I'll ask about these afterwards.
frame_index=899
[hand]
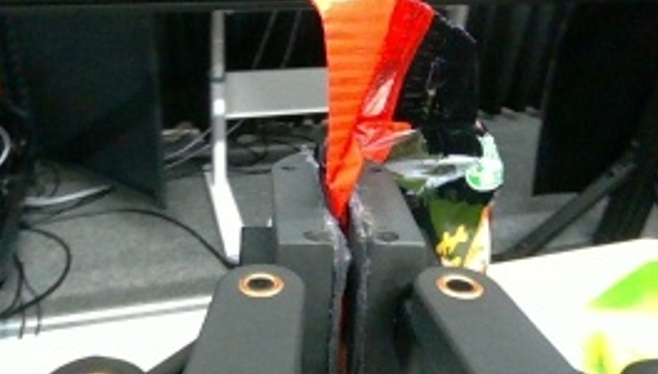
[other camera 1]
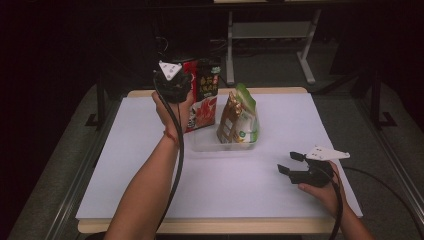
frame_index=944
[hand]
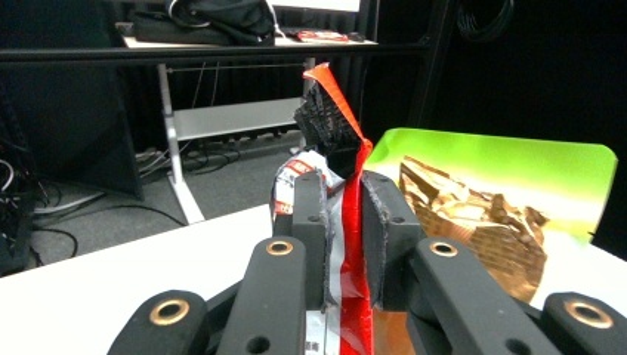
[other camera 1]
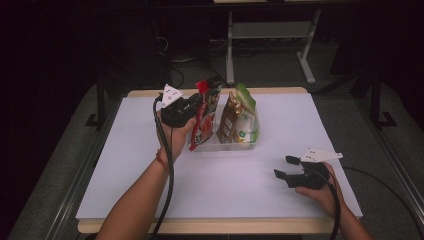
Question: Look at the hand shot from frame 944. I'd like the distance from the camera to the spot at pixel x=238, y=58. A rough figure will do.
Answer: 3 feet or so.

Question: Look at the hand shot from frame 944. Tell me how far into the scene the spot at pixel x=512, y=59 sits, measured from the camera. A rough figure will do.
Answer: 4 feet, roughly.

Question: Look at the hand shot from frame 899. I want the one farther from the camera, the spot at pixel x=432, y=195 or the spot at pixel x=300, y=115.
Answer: The farther one is the spot at pixel x=300, y=115.

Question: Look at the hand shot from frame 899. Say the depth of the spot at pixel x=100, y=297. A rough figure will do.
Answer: It's 4 feet away.

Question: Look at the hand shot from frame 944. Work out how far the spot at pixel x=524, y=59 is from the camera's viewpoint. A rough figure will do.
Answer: Estimated at 4 feet.

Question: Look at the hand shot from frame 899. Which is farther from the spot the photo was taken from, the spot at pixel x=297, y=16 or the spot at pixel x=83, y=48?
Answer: The spot at pixel x=297, y=16 is the more distant one.

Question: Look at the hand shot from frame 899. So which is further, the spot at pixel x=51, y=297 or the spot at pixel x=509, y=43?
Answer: The spot at pixel x=509, y=43 is further away.

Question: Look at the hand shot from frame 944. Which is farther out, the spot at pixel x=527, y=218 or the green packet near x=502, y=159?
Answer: The green packet near x=502, y=159 is further.

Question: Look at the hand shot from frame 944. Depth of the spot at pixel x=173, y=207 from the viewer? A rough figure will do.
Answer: 5 feet from the camera.

